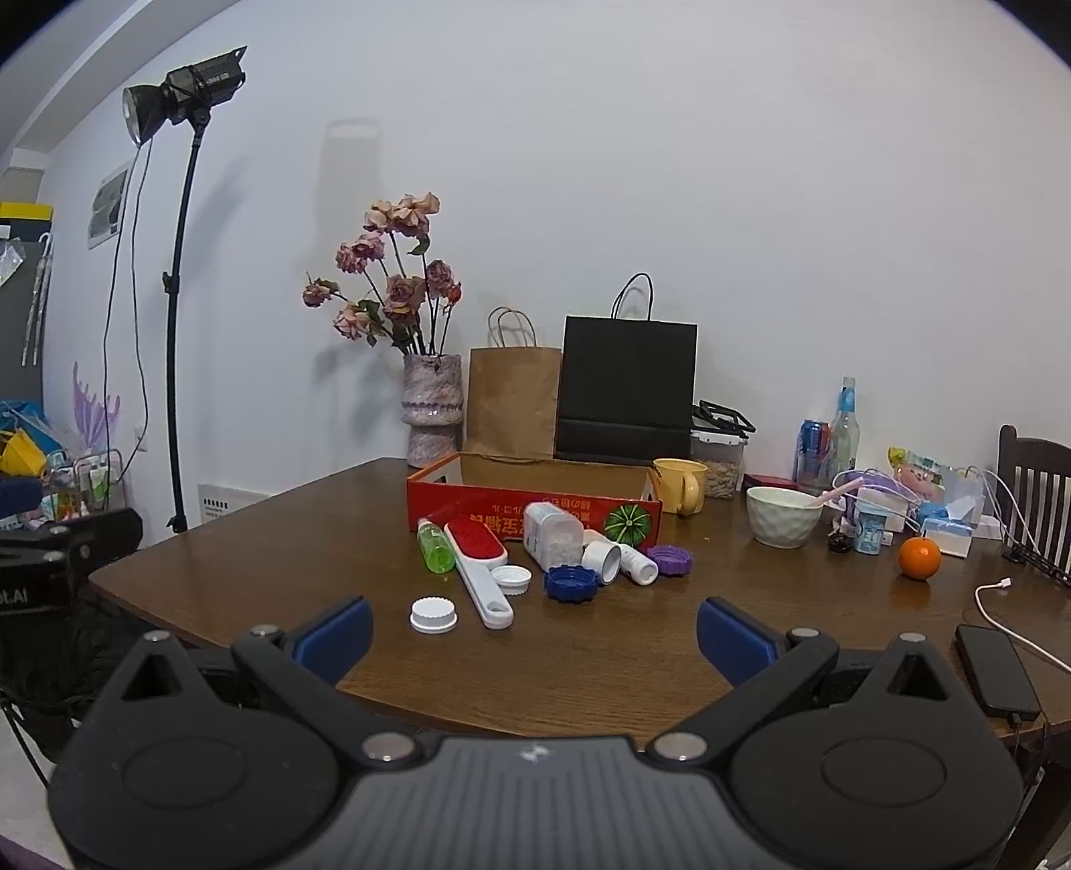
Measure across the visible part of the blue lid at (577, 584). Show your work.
Real size ≈ 5.5 cm
Opposite edges: (543, 584), (599, 584)
Size in the image = 599 - 543 = 56 px
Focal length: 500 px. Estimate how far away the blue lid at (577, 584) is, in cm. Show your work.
Distance from the camera = focal length × real size / size in the image = 500 × 5.5 / 56 = 49.1 cm
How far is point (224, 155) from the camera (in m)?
1.124
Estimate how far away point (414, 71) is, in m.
0.952
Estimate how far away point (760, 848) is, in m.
0.037
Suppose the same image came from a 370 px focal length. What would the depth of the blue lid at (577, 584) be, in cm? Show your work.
Distance from the camera = focal length × real size / size in the image = 370 × 5.5 / 56 = 36.3 cm
